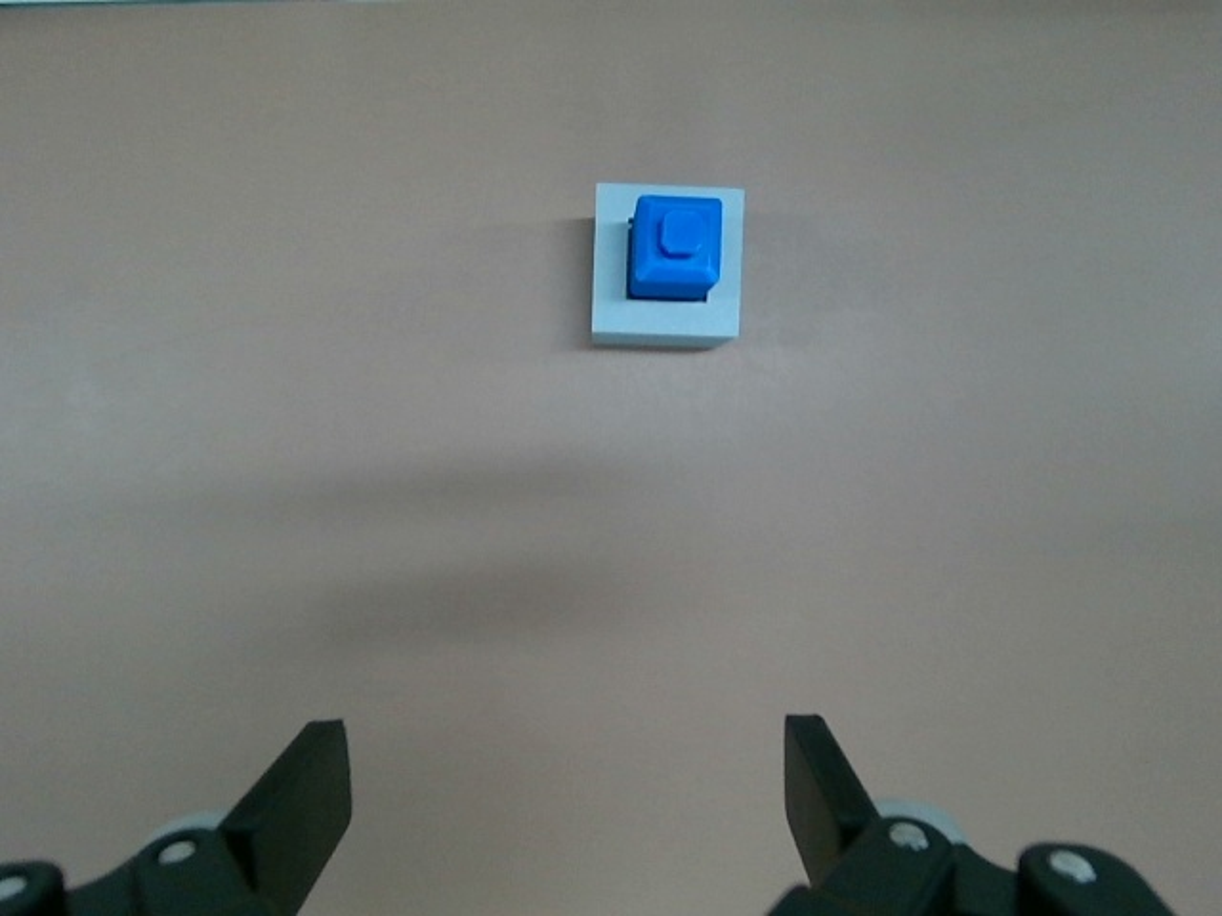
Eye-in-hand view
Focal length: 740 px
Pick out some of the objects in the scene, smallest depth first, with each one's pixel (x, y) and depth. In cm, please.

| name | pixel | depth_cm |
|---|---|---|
| blue plastic block | [674, 241] | 38.3 |
| light blue square block | [621, 321] | 44.8 |

